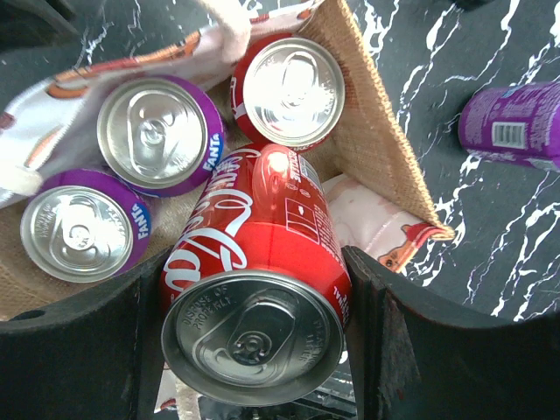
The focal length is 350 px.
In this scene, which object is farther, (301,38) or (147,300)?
(301,38)

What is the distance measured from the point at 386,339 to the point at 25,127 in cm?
15.8

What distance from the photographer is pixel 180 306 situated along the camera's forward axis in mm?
98

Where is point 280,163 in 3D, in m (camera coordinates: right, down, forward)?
(0.000, -0.022, 0.152)

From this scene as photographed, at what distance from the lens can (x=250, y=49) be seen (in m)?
0.17

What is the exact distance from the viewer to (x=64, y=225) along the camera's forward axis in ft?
0.57

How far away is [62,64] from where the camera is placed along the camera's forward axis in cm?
25.3

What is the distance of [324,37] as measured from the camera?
0.530 feet

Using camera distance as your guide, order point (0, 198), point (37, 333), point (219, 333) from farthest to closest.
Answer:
point (0, 198) > point (219, 333) > point (37, 333)

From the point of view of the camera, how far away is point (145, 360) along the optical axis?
10.6cm

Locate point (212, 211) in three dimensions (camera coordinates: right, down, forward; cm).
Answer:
(-2.4, -0.1, 11.9)

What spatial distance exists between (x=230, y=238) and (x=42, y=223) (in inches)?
4.92

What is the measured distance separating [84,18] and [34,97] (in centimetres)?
15.2

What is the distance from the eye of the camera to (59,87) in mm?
139

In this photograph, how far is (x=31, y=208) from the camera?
169mm

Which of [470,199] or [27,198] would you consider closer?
[27,198]

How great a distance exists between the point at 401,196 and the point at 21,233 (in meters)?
0.20

